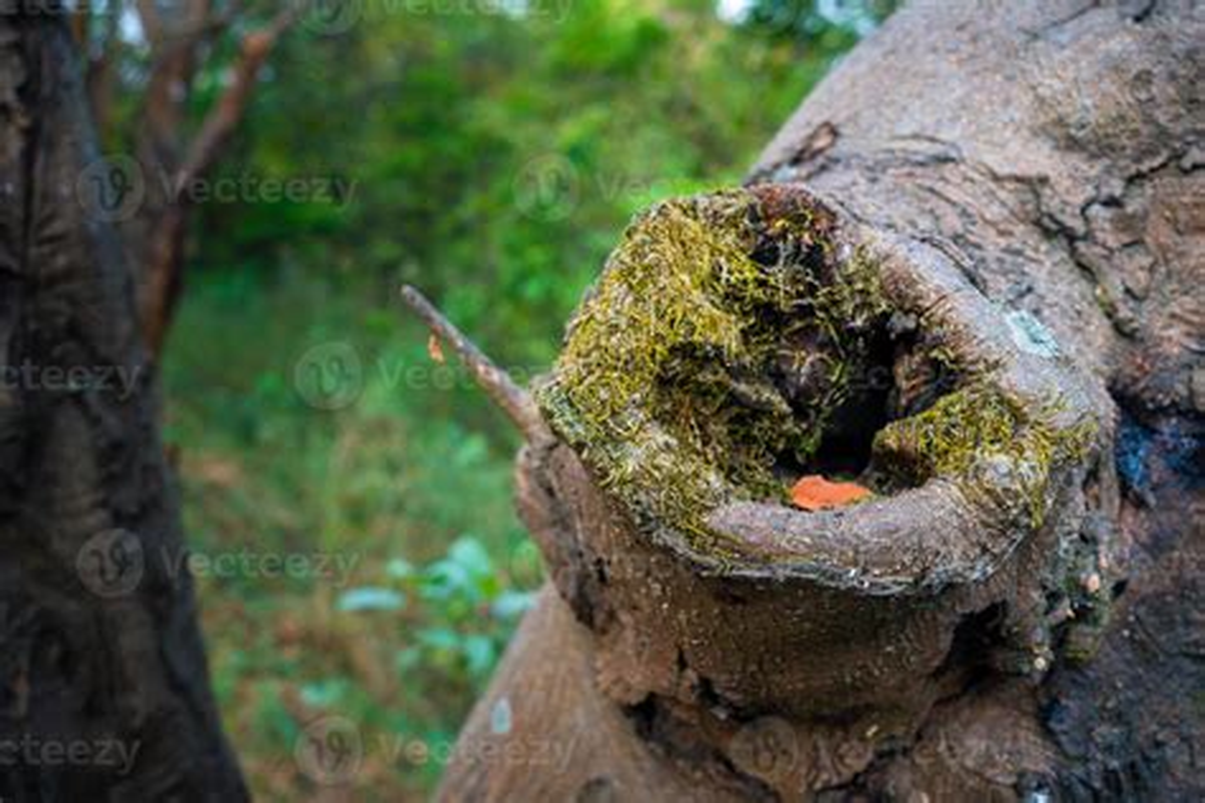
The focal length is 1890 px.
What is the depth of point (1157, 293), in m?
0.733
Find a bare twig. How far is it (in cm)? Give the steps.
Pixel: (481, 367)
Edges: (405, 285), (545, 433)
Size in the image = sqrt((545 - 405)^2 + (433 - 285)^2) = 204 px
True size: about 8.0 cm
Depth = focal length * true size / size in the image = 1890 * 8.0 / 204 = 74.1 cm
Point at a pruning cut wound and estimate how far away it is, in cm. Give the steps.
Pixel: (756, 369)
Edges: (568, 344), (1025, 415)
Size in the image = sqrt((1025 - 568)^2 + (415 - 344)^2) = 462 px
True size: about 16.1 cm
Depth = focal length * true size / size in the image = 1890 * 16.1 / 462 = 65.9 cm
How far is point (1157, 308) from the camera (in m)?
0.730
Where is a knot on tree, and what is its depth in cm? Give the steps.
Pixel: (786, 405)
Edges: (558, 369), (1102, 593)
Size in the image = sqrt((1102 - 558)^2 + (593 - 369)^2) = 588 px
True size: about 20.2 cm
Depth = focal length * true size / size in the image = 1890 * 20.2 / 588 = 64.9 cm
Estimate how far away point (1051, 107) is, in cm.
76.8
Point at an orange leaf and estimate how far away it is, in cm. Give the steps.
Pixel: (824, 494)
Edges: (791, 494), (868, 494)
Size in the image = 868 - 791 = 77 px
True size: about 2.6 cm
Depth = focal length * true size / size in the image = 1890 * 2.6 / 77 = 63.8 cm
